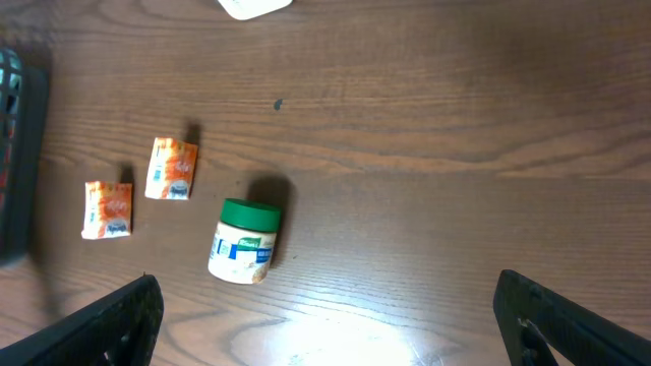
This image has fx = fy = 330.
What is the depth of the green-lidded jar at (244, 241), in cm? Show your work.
Actual span ~ 6.3 cm
Opposite edges: (214, 234), (271, 249)
Apparent span = sqrt((271 - 214)**2 + (249 - 234)**2) = 59 px
Depth = focal length * actual span / apparent span = 330 * 6.3 / 59 = 35.2 cm
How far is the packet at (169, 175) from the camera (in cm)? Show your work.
Actual span ~ 7.3 cm
Opposite edges: (166, 198), (176, 140)
Apparent span = sqrt((176 - 166)**2 + (198 - 140)**2) = 59 px
Depth = focal length * actual span / apparent span = 330 * 7.3 / 59 = 40.8 cm
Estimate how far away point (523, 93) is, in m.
0.340
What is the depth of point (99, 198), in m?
0.421
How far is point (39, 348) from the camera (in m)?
0.059
